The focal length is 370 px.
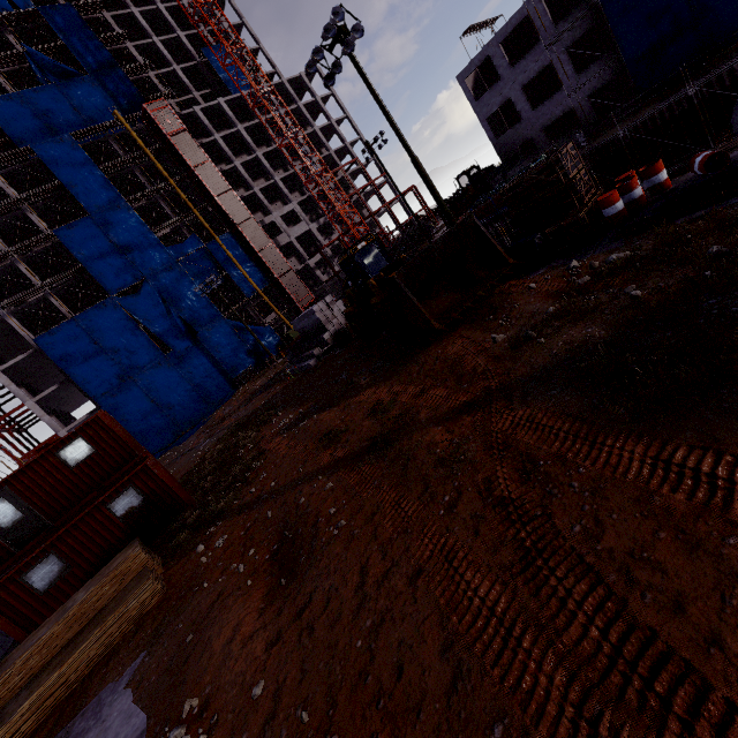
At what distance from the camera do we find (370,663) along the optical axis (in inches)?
176

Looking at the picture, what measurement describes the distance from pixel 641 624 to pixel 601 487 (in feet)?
5.21

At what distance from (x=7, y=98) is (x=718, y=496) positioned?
63916 mm

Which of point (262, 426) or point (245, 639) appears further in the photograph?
point (262, 426)

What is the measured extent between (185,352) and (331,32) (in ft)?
118

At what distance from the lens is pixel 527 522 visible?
466 cm

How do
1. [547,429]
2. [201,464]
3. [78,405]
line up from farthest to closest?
[78,405] → [201,464] → [547,429]

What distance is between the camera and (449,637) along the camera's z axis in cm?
409

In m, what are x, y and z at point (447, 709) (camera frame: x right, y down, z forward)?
(0.77, 3.32, 3.59)

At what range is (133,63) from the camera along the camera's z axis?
156 ft

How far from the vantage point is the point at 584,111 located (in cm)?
3144

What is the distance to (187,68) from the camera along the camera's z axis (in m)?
53.7

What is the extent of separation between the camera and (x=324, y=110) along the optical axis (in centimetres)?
5991

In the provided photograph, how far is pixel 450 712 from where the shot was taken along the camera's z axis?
3.57 meters

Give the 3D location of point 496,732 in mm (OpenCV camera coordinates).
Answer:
(1110, 3170, 3215)

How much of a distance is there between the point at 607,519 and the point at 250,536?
329 inches

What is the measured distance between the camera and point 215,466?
1742 cm

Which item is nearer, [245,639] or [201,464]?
[245,639]

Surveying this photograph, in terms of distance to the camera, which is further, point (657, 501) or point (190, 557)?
point (190, 557)

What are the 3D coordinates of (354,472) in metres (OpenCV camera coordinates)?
(-0.34, 2.41, 8.61)

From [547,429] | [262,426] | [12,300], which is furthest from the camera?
[12,300]

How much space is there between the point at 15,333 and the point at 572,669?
56.2 m

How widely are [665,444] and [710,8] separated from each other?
3505cm
